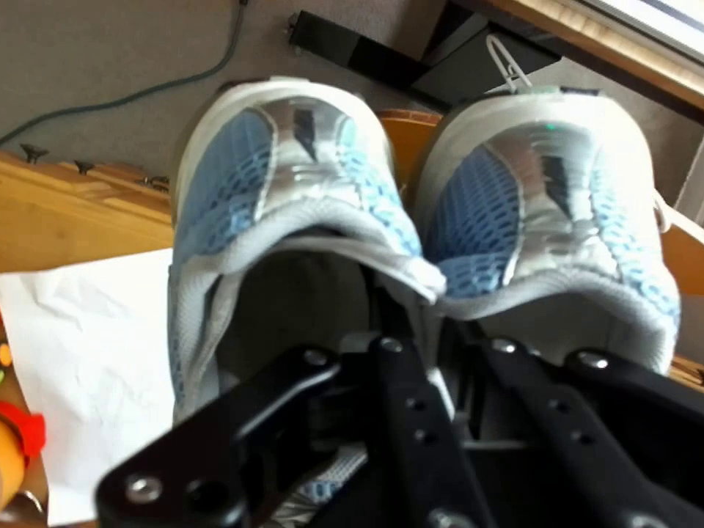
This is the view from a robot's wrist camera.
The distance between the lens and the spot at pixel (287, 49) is 122 cm.
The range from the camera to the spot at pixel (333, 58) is 120 cm.
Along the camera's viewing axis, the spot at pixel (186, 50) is 119 cm out.
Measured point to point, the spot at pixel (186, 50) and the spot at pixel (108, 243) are 83 cm apart.
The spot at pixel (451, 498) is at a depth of 7 cm.
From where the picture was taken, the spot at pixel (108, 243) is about 52 cm away.
